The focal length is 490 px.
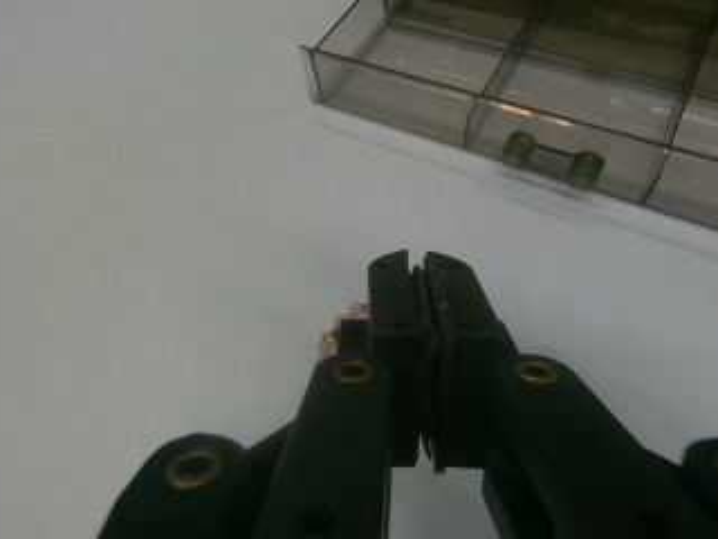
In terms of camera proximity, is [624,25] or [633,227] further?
[624,25]

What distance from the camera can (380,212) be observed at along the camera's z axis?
194 millimetres

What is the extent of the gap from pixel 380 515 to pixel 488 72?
22.5 cm

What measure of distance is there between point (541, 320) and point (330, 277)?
0.07m

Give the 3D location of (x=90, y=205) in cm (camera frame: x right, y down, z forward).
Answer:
(-11.7, -2.8, 21.4)

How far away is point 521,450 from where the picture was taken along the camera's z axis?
6.3 centimetres

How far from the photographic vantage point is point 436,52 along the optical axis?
0.794 ft

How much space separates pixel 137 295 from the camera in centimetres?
18.6

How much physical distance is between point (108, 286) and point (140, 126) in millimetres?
91

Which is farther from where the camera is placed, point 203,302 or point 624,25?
point 624,25

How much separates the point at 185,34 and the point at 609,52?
0.22m

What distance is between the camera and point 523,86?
222mm

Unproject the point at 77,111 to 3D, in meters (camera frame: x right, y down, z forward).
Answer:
(-0.144, -0.081, 0.250)

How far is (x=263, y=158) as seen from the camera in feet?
0.71

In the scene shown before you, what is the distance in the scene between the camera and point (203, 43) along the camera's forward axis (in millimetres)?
270

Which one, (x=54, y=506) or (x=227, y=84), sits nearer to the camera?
(x=54, y=506)

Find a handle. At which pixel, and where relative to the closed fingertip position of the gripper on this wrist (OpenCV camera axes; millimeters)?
(555,158), offset (62, -48, 67)

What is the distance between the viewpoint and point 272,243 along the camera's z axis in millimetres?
191
